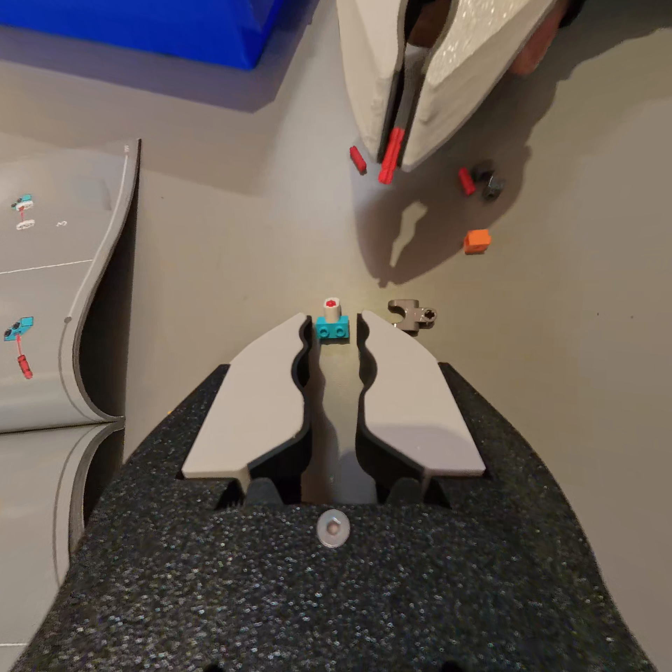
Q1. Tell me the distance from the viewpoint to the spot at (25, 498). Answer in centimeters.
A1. 11.9

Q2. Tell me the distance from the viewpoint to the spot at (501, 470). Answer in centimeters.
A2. 6.3

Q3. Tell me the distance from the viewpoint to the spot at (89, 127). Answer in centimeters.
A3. 19.1

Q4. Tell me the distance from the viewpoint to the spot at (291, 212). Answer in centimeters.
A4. 16.5

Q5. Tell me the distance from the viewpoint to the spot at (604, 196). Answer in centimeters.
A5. 15.0

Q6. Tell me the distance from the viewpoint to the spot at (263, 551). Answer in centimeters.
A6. 4.7

